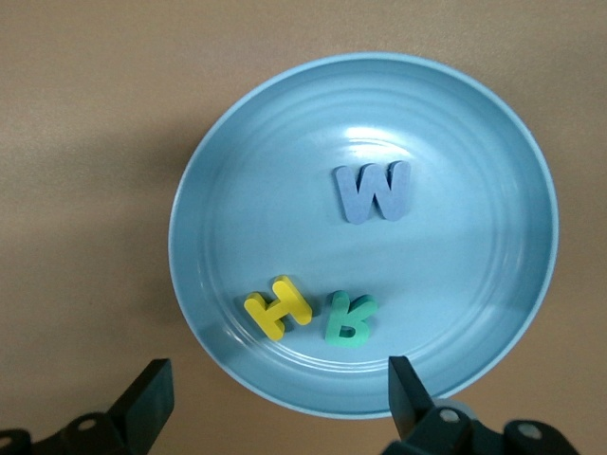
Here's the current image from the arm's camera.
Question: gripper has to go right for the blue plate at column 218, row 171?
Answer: no

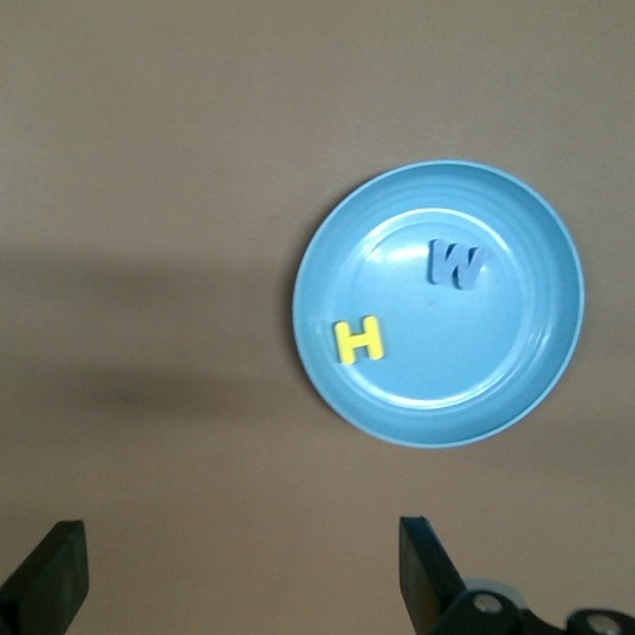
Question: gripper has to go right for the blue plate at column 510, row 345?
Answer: yes

